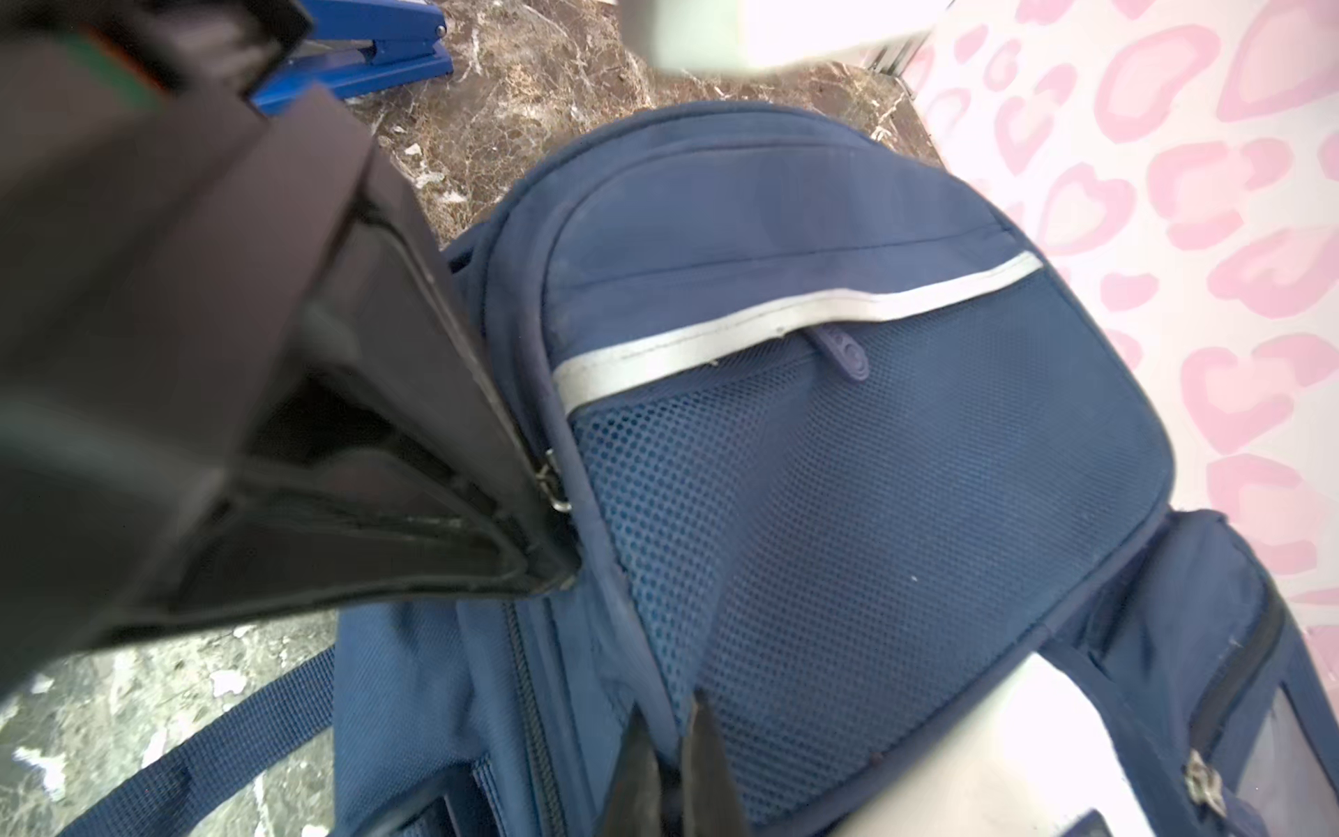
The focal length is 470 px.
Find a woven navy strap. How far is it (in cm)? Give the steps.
Pixel: (188, 782)
Endpoints: (192, 736), (232, 795)
Size in the image = √((232 − 192)² + (795 − 736)²) = 71 px
True size ≈ 2.3 cm
Depth = focal length × true size ÷ size in the image = 470 × 2.3 ÷ 71 = 15.2 cm
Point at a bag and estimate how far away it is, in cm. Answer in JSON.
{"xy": [839, 420], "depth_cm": 13.1}
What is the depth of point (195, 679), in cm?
16.7
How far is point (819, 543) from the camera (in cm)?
11.8
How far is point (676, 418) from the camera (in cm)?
9.8
